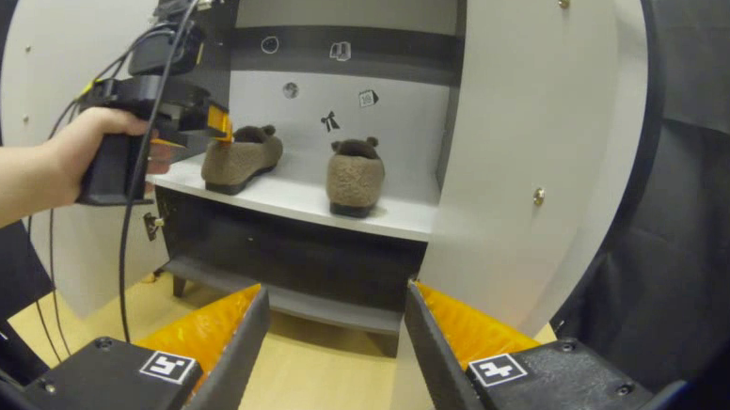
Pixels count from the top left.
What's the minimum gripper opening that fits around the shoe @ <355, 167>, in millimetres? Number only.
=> 72
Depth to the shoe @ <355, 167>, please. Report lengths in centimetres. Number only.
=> 37.5
